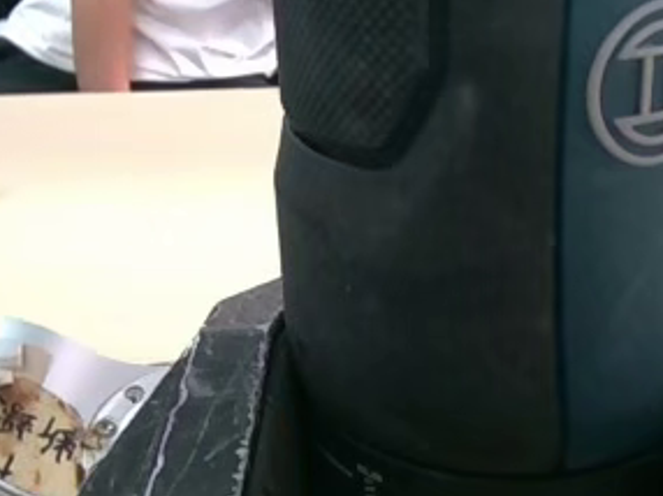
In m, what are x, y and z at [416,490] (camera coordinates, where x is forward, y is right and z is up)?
(0.071, 0.007, -0.019)

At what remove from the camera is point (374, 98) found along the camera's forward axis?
0.060m

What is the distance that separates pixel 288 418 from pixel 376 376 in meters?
0.010

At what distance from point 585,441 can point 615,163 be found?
0.070ft

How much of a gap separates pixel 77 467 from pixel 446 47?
0.617 feet

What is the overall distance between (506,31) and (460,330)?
21 mm

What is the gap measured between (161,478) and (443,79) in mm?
33

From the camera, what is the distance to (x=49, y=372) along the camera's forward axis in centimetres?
23.3

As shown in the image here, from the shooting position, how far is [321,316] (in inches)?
2.78

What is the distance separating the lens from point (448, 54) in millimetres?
57

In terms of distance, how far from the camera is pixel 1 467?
0.694 feet

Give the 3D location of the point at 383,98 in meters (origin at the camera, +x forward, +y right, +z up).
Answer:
(0.060, 0.004, 0.010)

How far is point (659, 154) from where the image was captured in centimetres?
5.9

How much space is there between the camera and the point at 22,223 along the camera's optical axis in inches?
18.26

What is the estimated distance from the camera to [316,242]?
68mm

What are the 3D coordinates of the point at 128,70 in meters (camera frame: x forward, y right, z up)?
(1.190, -0.256, 0.229)

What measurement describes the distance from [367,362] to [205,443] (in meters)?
0.013

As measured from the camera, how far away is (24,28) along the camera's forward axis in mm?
1218
